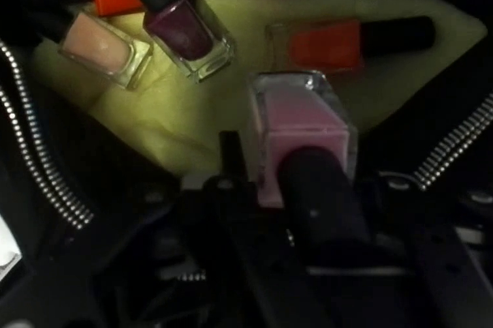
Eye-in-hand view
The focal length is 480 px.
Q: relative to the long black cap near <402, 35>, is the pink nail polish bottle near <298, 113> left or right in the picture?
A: left
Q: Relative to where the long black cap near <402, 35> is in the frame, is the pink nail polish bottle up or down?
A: down
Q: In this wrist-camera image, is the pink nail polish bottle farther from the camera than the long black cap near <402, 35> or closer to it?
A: closer
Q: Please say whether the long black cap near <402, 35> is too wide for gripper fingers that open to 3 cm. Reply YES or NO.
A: NO
